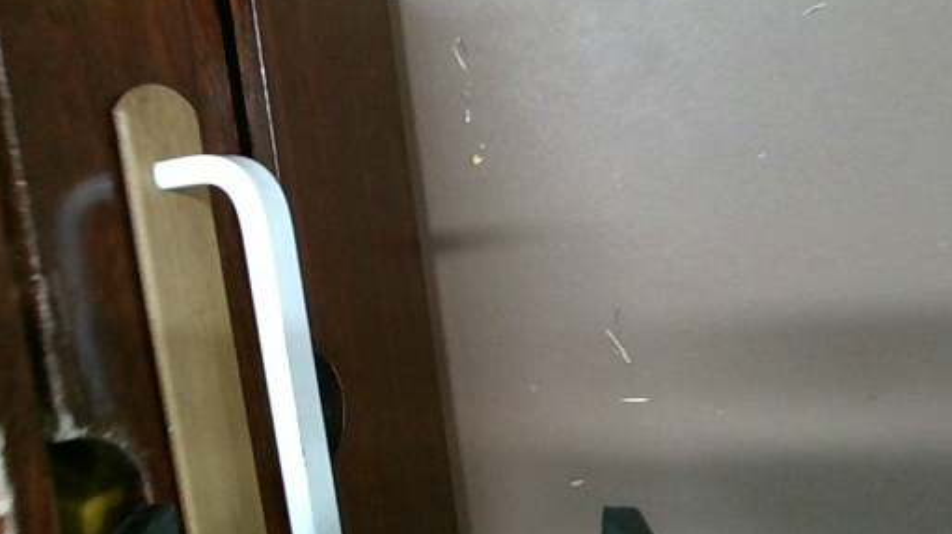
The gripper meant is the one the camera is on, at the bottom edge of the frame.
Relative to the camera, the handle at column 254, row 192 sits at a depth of 178 mm.
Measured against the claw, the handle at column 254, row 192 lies left.
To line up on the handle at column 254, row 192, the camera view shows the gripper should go up.
